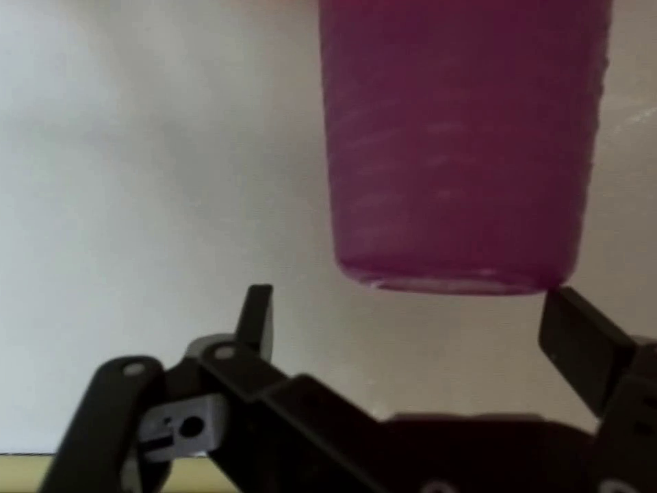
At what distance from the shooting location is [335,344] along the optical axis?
0.205 m

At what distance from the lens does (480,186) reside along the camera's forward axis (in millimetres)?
100

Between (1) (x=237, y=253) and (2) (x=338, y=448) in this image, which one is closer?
(2) (x=338, y=448)

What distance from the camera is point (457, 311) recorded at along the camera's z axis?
8.36 inches

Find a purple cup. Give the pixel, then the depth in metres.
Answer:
(457, 150), 0.101 metres

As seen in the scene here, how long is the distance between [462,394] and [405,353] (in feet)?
0.102

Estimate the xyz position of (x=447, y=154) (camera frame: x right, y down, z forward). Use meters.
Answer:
(0.024, -0.018, 0.101)

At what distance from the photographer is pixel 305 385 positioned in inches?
3.74

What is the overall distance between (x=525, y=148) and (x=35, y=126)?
171 mm

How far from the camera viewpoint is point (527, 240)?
0.102 metres

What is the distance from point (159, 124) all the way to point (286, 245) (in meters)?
0.067

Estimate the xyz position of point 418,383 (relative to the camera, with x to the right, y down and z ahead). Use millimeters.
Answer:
(38, 58, 212)

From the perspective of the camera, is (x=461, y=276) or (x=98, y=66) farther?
(x=98, y=66)

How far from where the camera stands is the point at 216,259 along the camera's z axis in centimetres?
19.6

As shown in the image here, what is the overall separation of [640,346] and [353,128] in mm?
85

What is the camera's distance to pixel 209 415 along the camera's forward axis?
114 millimetres

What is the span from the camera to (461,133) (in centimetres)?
10.0

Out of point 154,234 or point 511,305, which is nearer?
point 154,234
